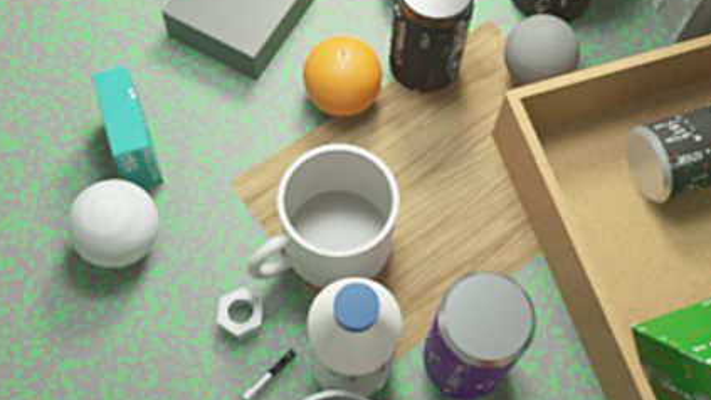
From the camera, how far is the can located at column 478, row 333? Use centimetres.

59.2 cm

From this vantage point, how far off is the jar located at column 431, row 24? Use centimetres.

69.8 cm

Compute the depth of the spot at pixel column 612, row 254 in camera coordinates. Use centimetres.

74.1 cm

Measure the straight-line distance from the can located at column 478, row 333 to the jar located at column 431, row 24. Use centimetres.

25.0 cm

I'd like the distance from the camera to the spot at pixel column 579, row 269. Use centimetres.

67.3 cm

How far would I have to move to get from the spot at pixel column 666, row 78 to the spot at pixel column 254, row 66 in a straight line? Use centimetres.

36.0 cm

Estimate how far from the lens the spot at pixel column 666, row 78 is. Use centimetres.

77.7 cm

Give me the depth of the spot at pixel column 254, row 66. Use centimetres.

77.8 cm

